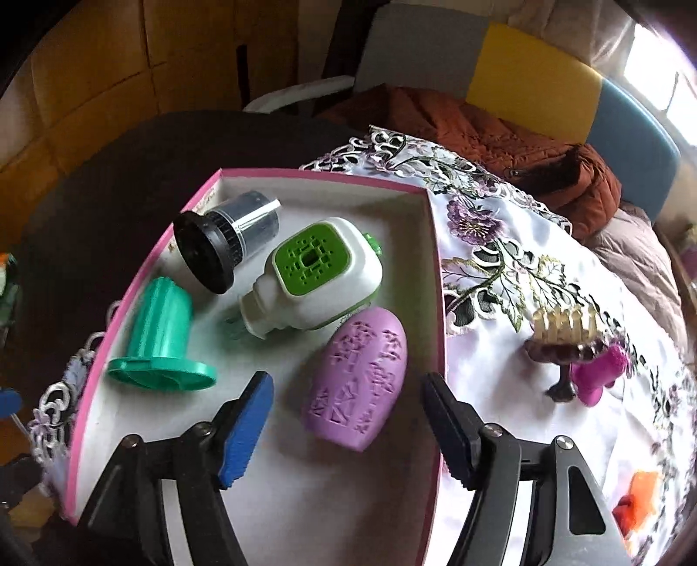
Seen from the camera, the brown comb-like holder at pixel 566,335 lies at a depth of 12.2 centimeters.
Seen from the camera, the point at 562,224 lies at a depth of 27.7 centimeters.
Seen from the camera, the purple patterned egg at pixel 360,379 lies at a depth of 11.8 centimeters.
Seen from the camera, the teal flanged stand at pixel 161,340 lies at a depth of 11.4 centimeters.
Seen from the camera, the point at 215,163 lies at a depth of 27.1 centimeters.
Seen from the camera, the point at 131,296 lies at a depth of 13.4 centimeters.
